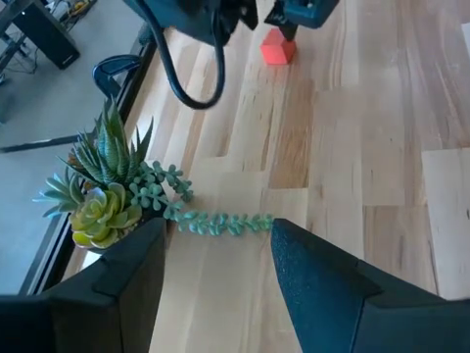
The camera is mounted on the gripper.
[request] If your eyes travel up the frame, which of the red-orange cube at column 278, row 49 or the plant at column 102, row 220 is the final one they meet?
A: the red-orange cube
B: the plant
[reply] A
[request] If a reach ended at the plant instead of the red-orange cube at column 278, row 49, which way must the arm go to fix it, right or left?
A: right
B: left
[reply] A
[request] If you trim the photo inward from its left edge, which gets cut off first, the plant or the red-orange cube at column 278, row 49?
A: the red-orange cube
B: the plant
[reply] B
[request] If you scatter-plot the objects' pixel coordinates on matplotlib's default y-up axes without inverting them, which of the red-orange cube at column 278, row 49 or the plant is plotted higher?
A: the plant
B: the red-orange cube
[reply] A
